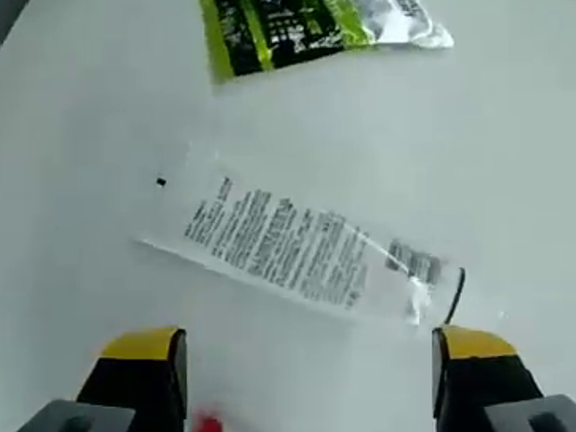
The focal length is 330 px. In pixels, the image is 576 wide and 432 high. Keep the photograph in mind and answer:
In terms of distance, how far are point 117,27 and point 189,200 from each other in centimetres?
12.7

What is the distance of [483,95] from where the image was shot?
0.184m

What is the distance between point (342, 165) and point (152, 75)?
118mm

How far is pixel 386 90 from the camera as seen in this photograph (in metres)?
0.177

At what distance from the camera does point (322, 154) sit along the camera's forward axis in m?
0.169

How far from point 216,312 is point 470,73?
21.3 cm

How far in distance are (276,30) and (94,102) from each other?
115 millimetres

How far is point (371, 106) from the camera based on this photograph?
0.175 metres

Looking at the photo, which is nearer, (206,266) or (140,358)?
(140,358)

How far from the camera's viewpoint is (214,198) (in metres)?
0.157

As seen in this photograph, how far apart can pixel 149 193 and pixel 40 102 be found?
10.4cm

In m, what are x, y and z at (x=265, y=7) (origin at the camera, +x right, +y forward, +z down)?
(-0.016, 0.176, -0.127)

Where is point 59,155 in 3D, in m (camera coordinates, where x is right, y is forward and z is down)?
(-0.131, 0.157, -0.031)

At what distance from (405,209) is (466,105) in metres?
0.084

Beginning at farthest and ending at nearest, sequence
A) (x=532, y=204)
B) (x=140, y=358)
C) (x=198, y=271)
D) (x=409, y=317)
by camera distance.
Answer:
(x=532, y=204)
(x=198, y=271)
(x=409, y=317)
(x=140, y=358)

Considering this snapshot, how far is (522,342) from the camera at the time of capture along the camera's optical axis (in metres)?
0.166

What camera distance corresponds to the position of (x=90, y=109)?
0.530ft

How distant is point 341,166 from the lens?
0.169m

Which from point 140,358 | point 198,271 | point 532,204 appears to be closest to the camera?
point 140,358

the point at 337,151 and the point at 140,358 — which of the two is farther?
the point at 337,151

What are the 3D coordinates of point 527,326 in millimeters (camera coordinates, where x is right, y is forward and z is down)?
(153, 168, 76)

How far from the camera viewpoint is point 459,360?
0.079 meters

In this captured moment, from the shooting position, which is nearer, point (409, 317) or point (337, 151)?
point (409, 317)
